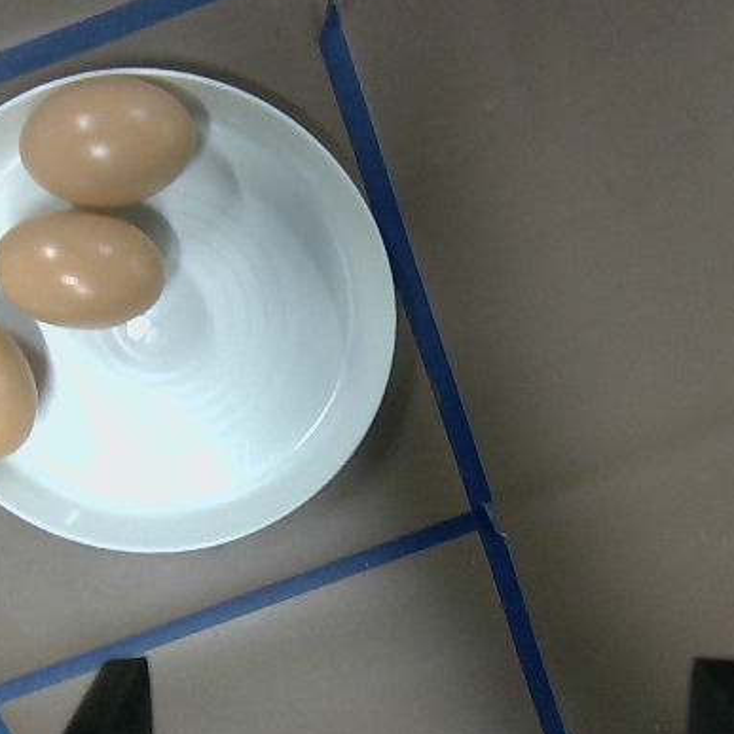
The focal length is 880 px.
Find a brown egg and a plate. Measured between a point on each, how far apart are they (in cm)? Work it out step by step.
Brown egg: at (105, 139), depth ≈ 29.0 cm
Plate: at (198, 418), depth ≈ 35.2 cm
Gap in the image plane ≈ 9.6 cm
Depth gap = 35.2 − 29.0 = 6.2 cm
Total distance = √(gap in the image plane² + depth gap²) = √(9.6² + 6.2²) = 11.4 cm
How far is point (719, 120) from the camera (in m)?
0.336
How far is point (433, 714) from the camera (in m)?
0.409
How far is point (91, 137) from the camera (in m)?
0.290
